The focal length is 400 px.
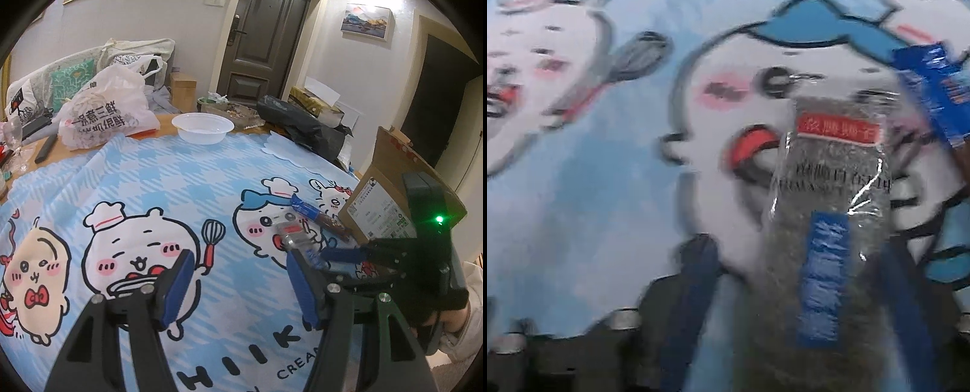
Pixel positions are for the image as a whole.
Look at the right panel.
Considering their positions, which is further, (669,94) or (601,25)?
(601,25)

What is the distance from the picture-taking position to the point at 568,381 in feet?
0.244

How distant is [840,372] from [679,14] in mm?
190

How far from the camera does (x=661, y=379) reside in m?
0.077

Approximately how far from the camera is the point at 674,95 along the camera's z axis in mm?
177

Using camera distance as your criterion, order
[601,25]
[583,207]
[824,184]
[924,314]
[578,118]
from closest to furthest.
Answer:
[924,314] < [824,184] < [583,207] < [578,118] < [601,25]

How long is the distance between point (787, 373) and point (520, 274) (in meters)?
0.112

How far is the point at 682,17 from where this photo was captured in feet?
0.667

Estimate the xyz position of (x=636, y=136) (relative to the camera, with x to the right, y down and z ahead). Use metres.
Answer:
(-0.041, -0.025, 0.171)

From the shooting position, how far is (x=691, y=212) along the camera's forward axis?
15.0 centimetres

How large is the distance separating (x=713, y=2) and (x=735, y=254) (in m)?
0.143

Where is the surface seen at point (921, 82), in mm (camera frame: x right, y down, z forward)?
(77, -45, 144)

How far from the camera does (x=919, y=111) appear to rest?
15.1 cm

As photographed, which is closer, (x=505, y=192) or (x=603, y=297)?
(x=603, y=297)

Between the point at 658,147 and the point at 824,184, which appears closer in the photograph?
the point at 824,184

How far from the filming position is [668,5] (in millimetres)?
210

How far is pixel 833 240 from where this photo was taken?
0.125 m

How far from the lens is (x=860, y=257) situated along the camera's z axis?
11.9cm

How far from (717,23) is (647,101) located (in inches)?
2.30

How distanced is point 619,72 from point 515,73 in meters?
0.078

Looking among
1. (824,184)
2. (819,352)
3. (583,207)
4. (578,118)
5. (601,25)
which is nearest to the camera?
(819,352)

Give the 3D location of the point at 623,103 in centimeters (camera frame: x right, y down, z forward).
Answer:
(-5.0, -4.2, 18.1)

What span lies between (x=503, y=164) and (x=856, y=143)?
0.164m
